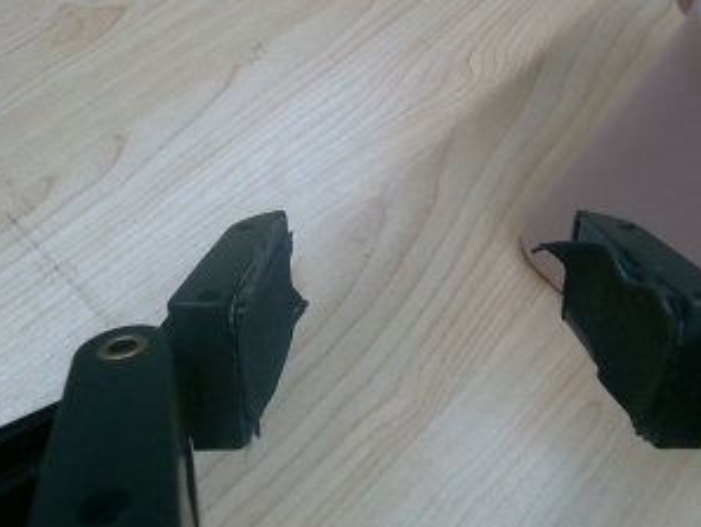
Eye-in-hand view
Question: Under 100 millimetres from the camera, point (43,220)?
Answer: no

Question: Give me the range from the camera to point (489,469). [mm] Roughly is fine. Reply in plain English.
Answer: The distance between the lens and point (489,469) is 196 millimetres.

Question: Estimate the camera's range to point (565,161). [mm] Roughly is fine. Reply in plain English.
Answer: In this image, the depth of point (565,161) is roughly 257 millimetres.

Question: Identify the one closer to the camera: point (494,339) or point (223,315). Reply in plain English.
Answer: Between point (223,315) and point (494,339), the nearer to the camera turns out to be point (223,315).

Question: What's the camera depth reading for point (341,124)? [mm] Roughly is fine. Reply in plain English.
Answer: The camera is separated from point (341,124) by 250 millimetres.

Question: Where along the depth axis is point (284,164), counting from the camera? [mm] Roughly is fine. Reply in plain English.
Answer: Point (284,164) appears at a camera distance of 238 millimetres.

